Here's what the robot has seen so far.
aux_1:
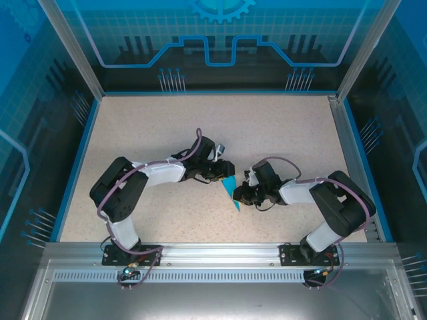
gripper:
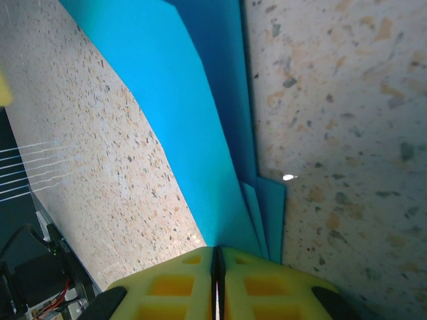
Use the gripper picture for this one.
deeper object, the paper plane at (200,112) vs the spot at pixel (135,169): the spot at pixel (135,169)
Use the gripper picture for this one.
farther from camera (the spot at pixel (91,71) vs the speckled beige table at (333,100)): the spot at pixel (91,71)
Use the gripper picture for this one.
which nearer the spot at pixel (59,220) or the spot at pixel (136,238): the spot at pixel (136,238)
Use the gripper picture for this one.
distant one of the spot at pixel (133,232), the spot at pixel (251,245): the spot at pixel (133,232)
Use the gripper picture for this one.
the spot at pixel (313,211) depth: 6 cm
